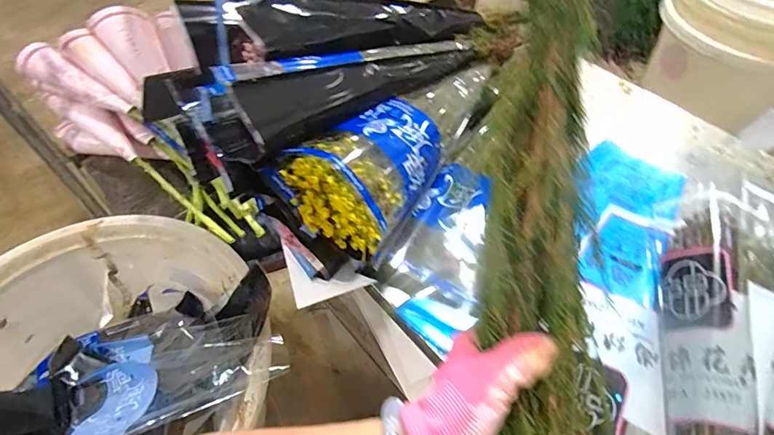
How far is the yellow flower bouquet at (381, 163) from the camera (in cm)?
72.4
